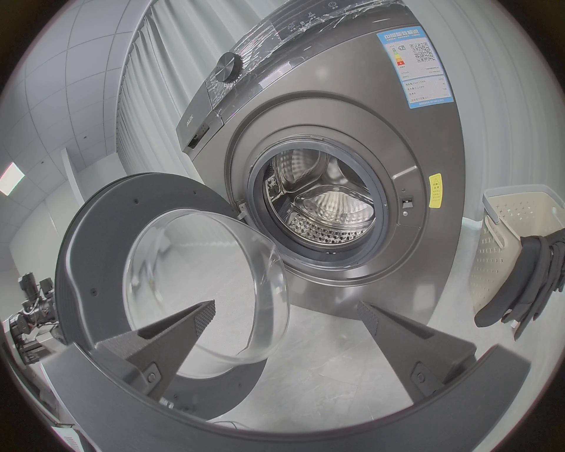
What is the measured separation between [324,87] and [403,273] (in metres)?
0.369

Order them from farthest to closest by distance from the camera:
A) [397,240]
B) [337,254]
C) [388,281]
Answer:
[337,254], [388,281], [397,240]

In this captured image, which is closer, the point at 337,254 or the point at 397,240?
the point at 397,240

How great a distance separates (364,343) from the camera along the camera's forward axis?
398 mm

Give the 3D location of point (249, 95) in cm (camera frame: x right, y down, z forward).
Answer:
(-5.7, -22.4, 21.2)

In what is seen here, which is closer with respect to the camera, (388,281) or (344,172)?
(388,281)

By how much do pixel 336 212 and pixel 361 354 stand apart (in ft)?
1.699

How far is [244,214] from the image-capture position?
1.384ft

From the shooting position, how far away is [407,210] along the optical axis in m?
0.205

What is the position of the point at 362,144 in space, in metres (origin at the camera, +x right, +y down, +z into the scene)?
(0.117, -0.119, 0.193)

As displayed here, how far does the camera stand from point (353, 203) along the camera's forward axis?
53.8 cm

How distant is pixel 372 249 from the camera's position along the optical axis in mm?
280

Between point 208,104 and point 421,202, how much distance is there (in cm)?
43.3

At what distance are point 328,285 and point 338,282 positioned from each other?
36 millimetres

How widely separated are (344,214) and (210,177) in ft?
1.560

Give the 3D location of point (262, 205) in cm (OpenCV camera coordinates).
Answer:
(-5.5, -5.4, 40.7)

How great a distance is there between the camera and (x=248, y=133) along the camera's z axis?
0.268m

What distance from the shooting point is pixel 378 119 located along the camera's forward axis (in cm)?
15.6

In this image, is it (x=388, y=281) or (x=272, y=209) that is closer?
(x=388, y=281)

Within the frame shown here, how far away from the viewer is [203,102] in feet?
0.835

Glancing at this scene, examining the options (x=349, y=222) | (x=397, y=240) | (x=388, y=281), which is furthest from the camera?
(x=349, y=222)

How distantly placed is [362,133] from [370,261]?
0.247 meters

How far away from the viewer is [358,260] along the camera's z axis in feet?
1.014
